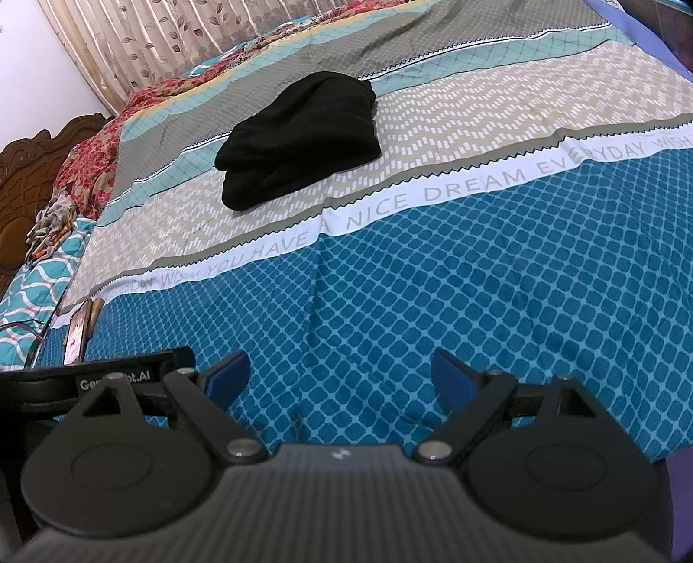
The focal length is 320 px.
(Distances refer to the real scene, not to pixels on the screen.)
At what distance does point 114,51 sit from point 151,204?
3.968 feet

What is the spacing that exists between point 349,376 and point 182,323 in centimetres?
20.4

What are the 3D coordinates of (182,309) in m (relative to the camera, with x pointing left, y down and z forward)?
(0.166, 0.033, 0.318)

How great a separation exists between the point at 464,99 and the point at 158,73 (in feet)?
4.834

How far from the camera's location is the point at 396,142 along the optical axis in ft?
1.111

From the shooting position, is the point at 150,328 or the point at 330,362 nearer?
the point at 330,362

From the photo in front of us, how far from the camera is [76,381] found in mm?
118

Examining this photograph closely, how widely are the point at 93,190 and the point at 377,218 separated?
0.960m

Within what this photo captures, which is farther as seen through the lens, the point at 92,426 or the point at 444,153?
the point at 444,153

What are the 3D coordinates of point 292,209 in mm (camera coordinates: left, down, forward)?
(51, -77, 355)

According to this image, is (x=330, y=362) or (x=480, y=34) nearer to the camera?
(x=330, y=362)

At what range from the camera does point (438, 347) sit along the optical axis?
17.4cm

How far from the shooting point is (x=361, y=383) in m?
0.183

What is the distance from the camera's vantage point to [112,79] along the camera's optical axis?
1.086 metres

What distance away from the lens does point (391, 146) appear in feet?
1.111

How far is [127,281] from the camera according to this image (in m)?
0.408

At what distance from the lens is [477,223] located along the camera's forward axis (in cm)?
21.8

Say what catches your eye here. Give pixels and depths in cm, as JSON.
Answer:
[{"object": "pants", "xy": [299, 138], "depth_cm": 34.1}]
